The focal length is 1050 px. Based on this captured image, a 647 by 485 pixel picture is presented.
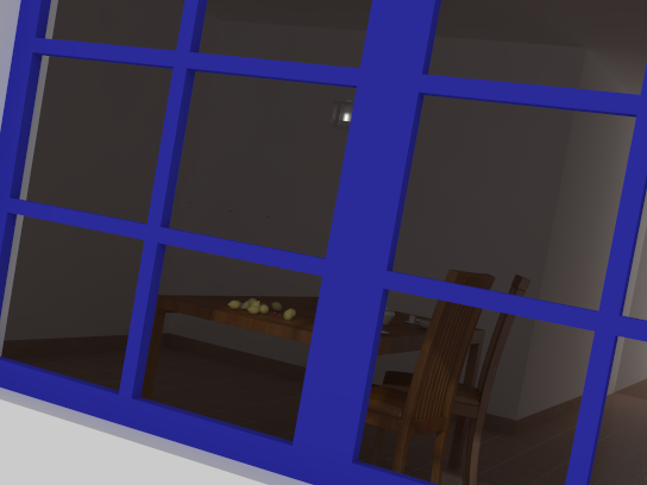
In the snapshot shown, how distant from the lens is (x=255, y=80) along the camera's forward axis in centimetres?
778

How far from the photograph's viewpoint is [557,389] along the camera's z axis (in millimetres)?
7856

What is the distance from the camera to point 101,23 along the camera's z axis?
664cm

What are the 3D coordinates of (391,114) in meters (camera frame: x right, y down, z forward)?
(0.12, -0.22, 1.82)

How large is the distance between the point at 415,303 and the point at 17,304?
2634 millimetres

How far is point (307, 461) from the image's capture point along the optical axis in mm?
1852

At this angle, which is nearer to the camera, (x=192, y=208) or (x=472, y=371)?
(x=472, y=371)

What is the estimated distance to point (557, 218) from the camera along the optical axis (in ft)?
22.7

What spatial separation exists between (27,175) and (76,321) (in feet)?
15.7

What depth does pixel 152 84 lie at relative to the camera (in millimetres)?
7258

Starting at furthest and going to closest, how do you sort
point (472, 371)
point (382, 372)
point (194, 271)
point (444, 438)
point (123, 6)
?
1. point (194, 271)
2. point (382, 372)
3. point (123, 6)
4. point (472, 371)
5. point (444, 438)

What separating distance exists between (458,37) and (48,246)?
9.93ft

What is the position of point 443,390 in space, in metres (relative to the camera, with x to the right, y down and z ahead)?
(0.48, 0.60, 4.31)

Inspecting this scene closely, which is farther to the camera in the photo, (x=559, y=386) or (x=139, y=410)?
(x=559, y=386)

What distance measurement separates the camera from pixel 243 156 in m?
7.79

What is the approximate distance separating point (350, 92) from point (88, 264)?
2.19 meters

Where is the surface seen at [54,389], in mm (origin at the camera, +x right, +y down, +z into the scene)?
(-544, 297, 2090)

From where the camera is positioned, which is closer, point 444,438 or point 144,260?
point 144,260

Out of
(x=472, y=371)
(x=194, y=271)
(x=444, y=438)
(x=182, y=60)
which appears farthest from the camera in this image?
(x=194, y=271)

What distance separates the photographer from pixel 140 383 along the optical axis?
80.0 inches

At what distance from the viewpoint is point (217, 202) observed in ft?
25.8

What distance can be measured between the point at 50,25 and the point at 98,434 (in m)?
0.91

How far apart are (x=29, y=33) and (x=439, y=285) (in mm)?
1025
